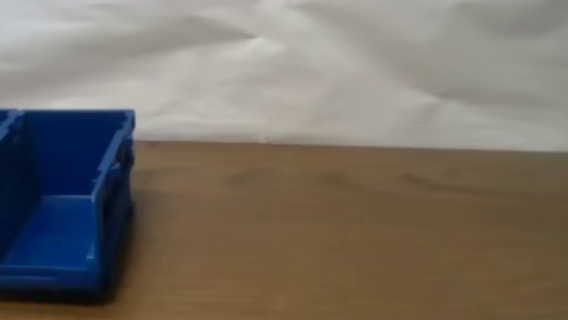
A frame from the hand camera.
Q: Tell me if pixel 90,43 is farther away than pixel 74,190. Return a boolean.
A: true
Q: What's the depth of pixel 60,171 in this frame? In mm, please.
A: 479mm
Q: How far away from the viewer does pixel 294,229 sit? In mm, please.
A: 476mm
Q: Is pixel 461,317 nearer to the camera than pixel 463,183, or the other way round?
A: pixel 461,317
